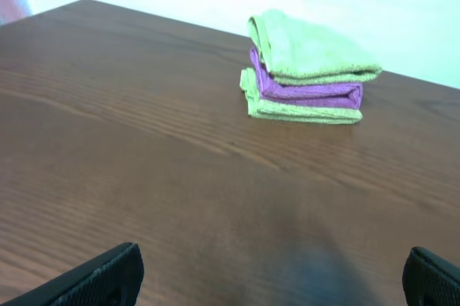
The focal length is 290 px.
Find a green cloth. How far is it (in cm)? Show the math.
Location: (309, 56)
Opposite edges: (250, 36), (372, 79)
Size in pixels = √((372 − 250)² + (79 − 36)²) = 129 px
Physical size ≈ 16.6 cm
Depth = focal length × physical size ÷ size in pixels = 290 × 16.6 ÷ 129 = 37.3 cm
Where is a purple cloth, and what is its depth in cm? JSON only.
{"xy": [340, 95], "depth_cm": 37.6}
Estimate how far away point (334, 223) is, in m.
0.281
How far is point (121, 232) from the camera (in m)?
0.242
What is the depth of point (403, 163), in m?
0.365
